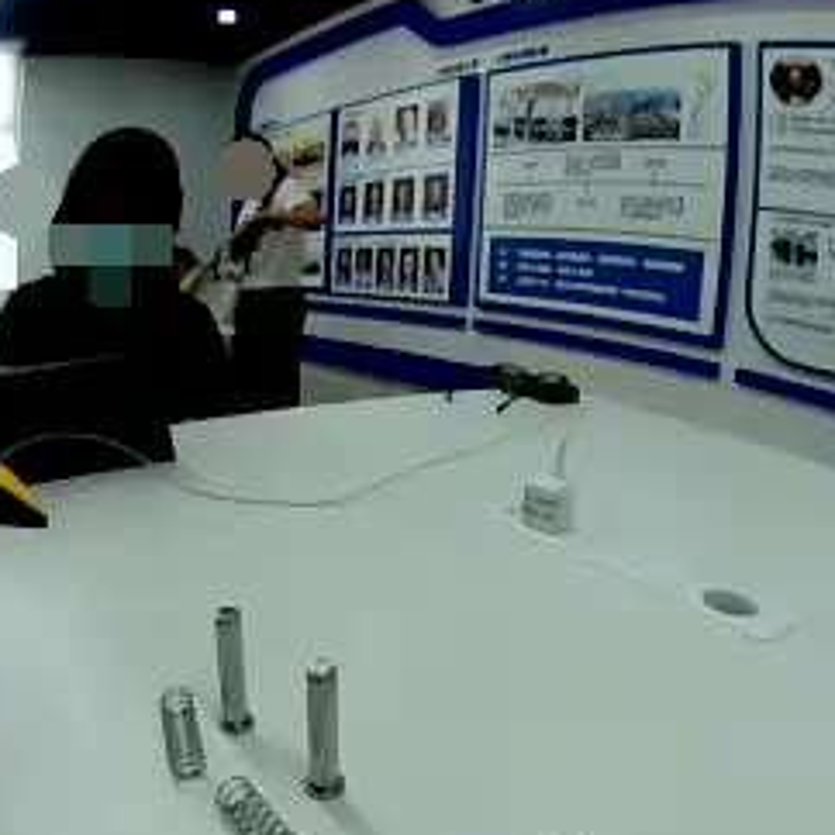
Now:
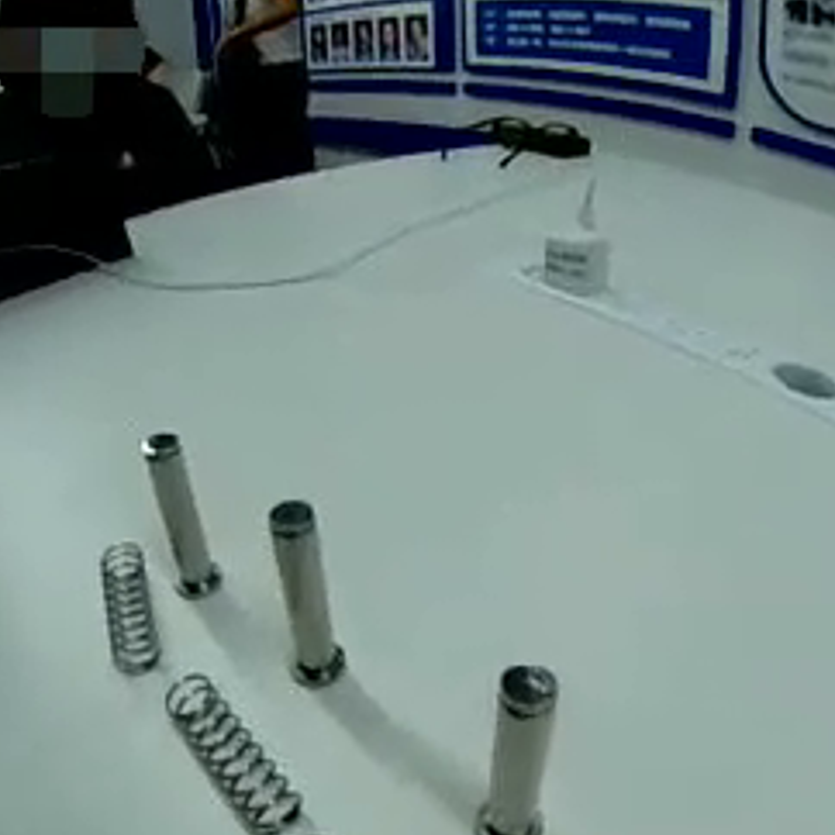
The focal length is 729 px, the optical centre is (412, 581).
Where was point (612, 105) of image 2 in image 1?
[608, 346]
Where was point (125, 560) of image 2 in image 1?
[180, 700]
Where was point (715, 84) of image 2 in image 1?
[704, 326]
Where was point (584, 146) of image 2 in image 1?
[574, 394]
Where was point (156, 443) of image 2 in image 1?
[223, 611]
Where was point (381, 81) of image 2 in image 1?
[398, 310]
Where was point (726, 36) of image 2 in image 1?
[716, 278]
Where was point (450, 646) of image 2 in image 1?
[422, 781]
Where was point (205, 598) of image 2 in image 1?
[240, 735]
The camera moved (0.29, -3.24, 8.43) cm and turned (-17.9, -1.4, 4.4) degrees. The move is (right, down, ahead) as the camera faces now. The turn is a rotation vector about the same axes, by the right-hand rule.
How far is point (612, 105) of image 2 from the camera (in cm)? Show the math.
Match in image 1: (608, 346)
Lens distortion: too large to triangulate
Depth by eye ≈ 199.7 cm
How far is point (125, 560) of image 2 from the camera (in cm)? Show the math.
Match in image 1: (180, 700)
Lens distortion: too large to triangulate
Depth by eye ≈ 24.0 cm
